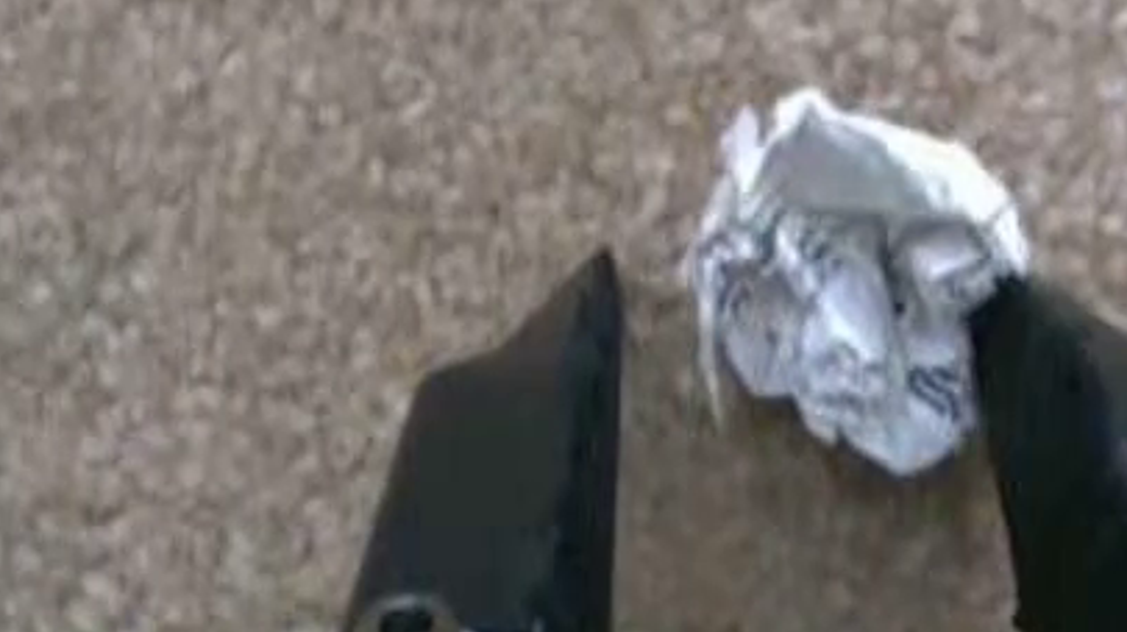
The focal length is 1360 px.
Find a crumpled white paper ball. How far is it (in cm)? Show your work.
Location: (852, 274)
Endpoints: (697, 230), (969, 321)
Span in pixels = sqrt((969 - 697)^2 + (321 - 230)^2) = 287 px
Physical span: about 2.8 cm
Distance = focal length * physical span / span in pixels = 1360 * 2.8 / 287 = 13.3 cm
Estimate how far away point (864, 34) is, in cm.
15.2
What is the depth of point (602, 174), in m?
0.15
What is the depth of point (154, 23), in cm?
14.6
